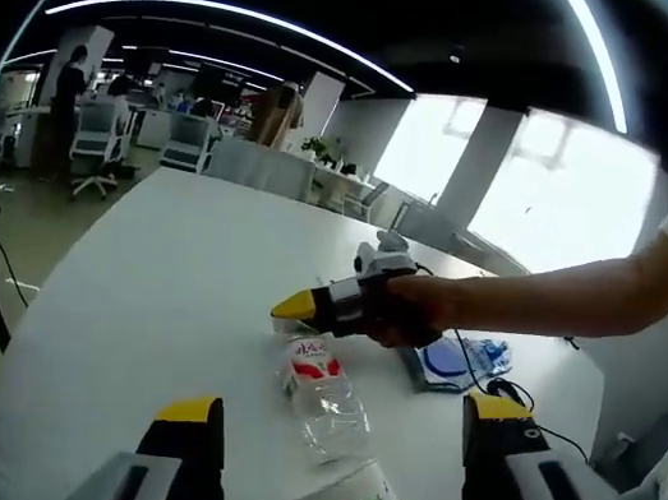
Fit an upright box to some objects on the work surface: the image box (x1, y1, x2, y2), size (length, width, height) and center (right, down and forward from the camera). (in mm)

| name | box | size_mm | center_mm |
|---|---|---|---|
| clear plastic bottle | [280, 333, 369, 463] | [123, 45, 56] | [-16, 140, 222] |

